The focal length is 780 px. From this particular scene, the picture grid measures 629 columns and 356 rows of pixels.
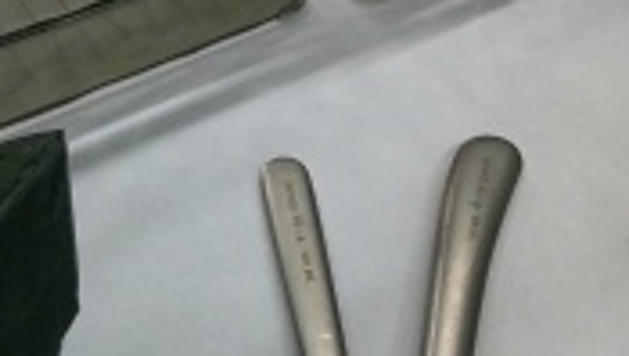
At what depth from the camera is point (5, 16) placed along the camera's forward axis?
0.746 feet

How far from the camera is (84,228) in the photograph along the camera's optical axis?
19.2 centimetres

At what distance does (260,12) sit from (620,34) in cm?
12.4

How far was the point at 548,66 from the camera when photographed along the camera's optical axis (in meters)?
0.248

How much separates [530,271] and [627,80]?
8.6 centimetres

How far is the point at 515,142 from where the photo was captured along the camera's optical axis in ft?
0.745

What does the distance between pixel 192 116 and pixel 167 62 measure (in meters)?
0.021

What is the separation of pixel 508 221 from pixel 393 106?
0.047 meters

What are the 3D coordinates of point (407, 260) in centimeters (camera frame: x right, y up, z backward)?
(2.3, -2.0, -19.8)

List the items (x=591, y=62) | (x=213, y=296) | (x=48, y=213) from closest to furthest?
(x=48, y=213) < (x=213, y=296) < (x=591, y=62)

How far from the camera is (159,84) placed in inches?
8.70

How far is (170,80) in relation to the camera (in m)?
0.223

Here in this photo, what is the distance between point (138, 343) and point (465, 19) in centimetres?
14.9

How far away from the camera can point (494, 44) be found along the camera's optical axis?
0.824 feet

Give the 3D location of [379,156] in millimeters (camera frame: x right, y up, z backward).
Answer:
(18, 6, -217)

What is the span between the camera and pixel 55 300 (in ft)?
0.302

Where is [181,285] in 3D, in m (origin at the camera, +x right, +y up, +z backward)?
(-0.031, -0.025, -0.186)

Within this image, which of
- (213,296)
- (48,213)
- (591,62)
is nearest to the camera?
(48,213)

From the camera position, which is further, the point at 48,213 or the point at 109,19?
the point at 109,19

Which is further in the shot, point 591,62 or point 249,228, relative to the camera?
point 591,62

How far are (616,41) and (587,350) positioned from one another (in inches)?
4.61

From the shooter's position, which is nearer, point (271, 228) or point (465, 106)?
point (271, 228)

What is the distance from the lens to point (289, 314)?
0.607 ft
